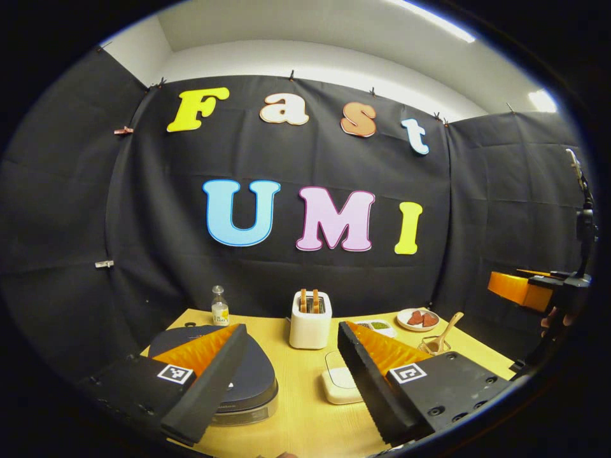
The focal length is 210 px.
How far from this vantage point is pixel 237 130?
2.637 feet

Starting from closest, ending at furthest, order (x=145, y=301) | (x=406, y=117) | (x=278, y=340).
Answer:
(x=278, y=340)
(x=145, y=301)
(x=406, y=117)

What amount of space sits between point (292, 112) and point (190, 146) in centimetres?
52.5

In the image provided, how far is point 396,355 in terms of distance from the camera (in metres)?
0.077

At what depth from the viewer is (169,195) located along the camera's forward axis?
2.452ft

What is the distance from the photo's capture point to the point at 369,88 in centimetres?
94.3

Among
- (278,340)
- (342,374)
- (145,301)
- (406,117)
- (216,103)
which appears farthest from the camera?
(406,117)

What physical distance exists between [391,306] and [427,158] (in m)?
1.008

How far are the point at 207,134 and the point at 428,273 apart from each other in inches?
56.81

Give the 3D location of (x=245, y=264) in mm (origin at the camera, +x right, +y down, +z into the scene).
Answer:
(-255, 174, 825)

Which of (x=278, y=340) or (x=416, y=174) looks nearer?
(x=278, y=340)

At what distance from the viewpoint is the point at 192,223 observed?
77.7 cm

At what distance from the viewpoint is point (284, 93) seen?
2.756 feet

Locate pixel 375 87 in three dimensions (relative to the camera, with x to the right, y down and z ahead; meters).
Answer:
(0.476, -1.047, 0.954)

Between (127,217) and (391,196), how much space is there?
130.8 cm

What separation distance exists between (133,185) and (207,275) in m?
0.631

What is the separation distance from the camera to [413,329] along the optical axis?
0.633 meters

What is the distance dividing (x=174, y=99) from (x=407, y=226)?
1.494m

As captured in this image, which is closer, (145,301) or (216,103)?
(145,301)

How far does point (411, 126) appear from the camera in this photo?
0.990 metres

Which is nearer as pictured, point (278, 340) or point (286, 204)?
point (278, 340)

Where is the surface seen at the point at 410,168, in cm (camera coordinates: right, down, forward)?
(58.9, -38.5, 98.3)

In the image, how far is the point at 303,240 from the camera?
0.873m
